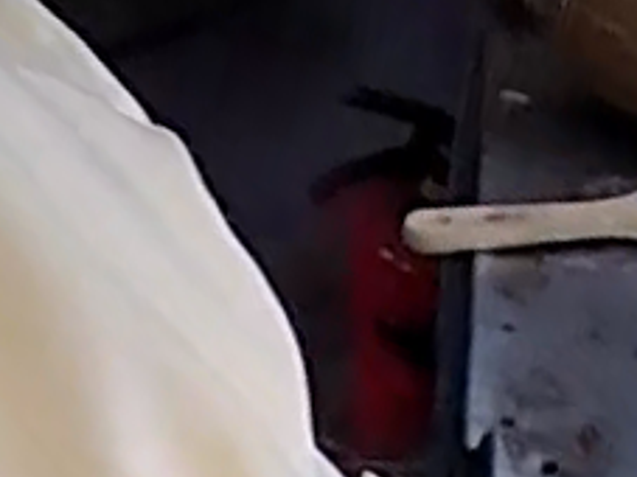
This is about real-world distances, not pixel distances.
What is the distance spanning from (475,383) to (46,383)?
1.486 ft

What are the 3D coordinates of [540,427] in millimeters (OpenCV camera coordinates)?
(82, 70, 624)

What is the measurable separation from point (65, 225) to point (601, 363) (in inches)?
19.01

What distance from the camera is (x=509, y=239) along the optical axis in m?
0.73

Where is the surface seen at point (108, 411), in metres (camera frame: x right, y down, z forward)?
(-0.025, 0.021, 0.200)

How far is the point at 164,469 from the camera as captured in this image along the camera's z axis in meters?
0.20

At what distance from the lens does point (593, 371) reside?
0.67 m

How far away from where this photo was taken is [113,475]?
0.20 m

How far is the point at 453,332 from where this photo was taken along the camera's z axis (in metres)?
0.68

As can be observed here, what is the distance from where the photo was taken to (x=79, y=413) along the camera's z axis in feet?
0.65

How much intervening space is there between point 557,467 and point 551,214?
172mm

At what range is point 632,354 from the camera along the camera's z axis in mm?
675

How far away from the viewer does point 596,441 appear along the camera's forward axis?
0.61 meters

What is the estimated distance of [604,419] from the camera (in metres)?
0.63

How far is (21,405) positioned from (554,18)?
29.45 inches

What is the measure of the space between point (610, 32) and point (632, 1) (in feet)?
0.08

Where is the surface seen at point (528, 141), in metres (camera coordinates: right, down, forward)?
(0.109, -0.050, 0.873)
